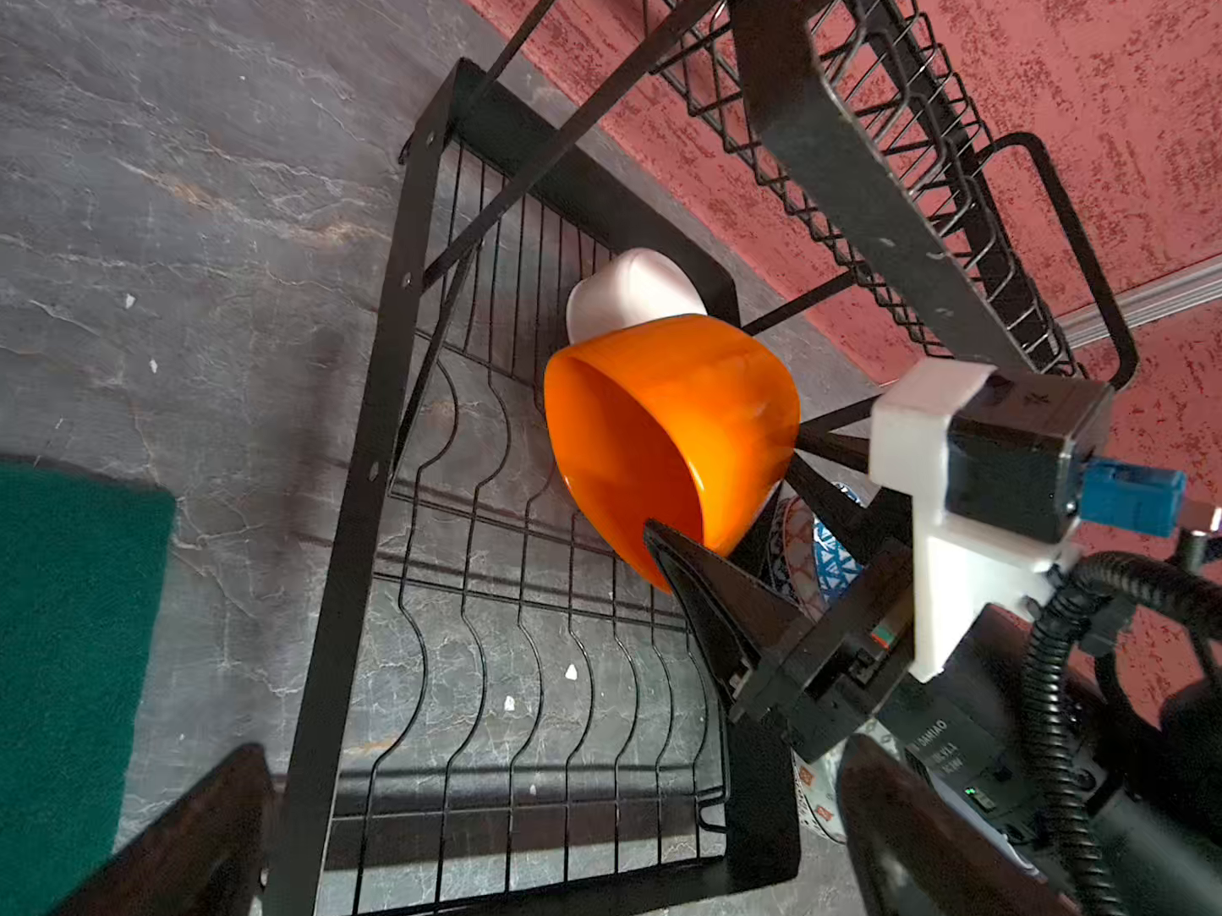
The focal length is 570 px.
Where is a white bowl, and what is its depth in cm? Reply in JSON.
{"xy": [627, 288], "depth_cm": 36.8}
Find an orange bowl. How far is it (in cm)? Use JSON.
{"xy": [680, 432], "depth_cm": 21.2}
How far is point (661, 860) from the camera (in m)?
0.34
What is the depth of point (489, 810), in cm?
28.9
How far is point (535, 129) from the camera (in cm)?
37.4
